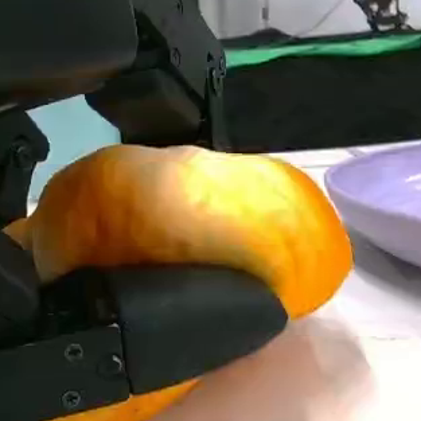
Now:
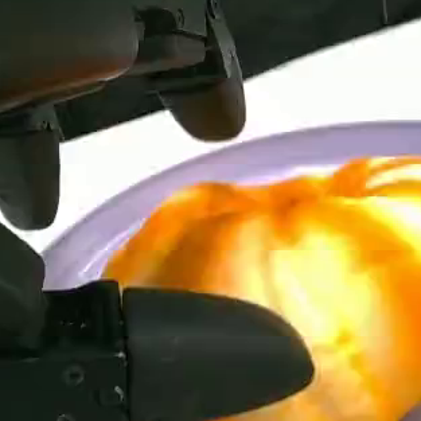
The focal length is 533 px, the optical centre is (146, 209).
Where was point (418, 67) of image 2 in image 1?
out of view
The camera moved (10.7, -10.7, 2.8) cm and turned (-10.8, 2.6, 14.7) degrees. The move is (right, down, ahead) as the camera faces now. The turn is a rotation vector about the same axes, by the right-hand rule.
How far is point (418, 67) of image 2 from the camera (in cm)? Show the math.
In image 1: out of view, so can't triangulate
Depth ≈ 35.8 cm
